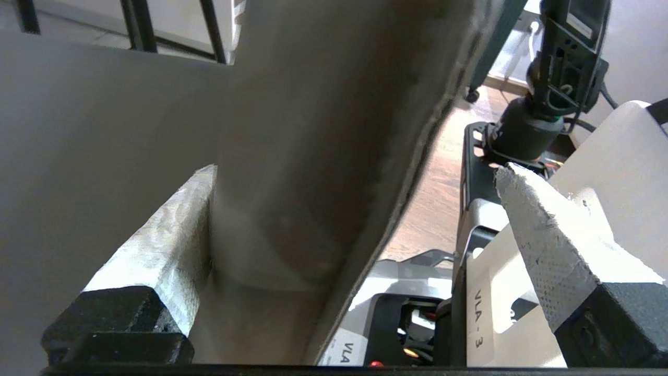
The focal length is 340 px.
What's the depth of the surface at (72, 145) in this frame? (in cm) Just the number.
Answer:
29.5
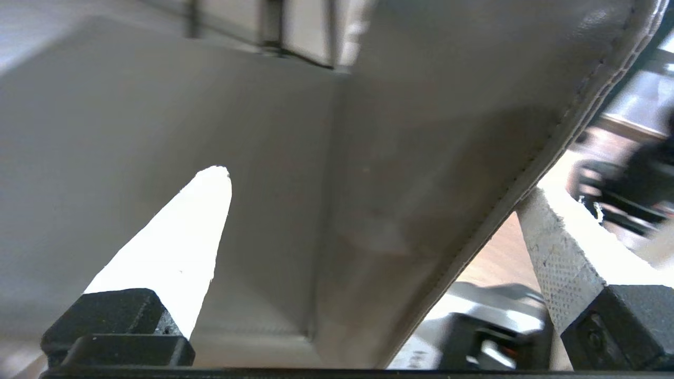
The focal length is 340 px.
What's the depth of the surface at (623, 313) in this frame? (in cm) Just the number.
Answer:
7.4
